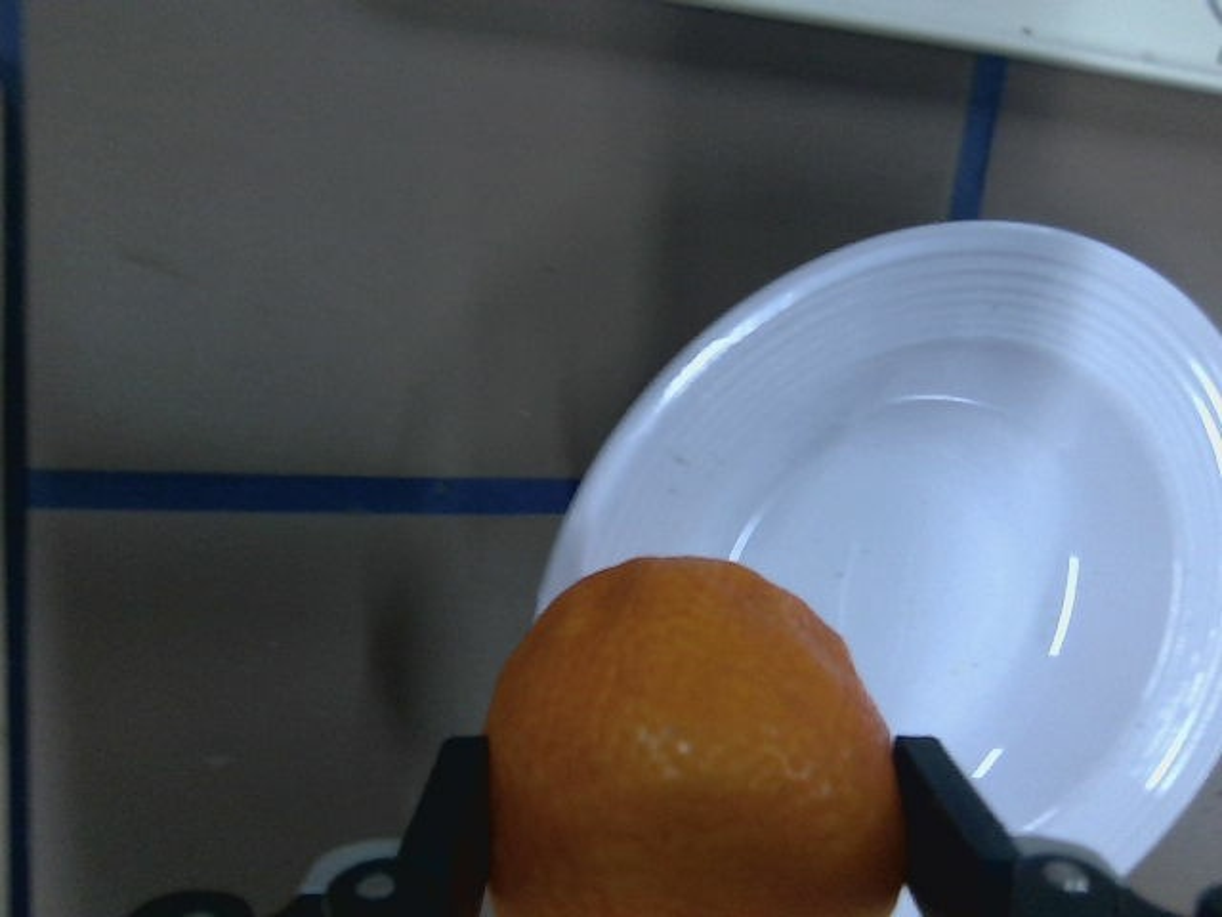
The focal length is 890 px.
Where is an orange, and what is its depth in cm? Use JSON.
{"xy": [690, 740], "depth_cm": 13.7}
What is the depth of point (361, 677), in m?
0.24
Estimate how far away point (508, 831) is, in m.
0.14
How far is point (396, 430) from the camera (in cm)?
22.5
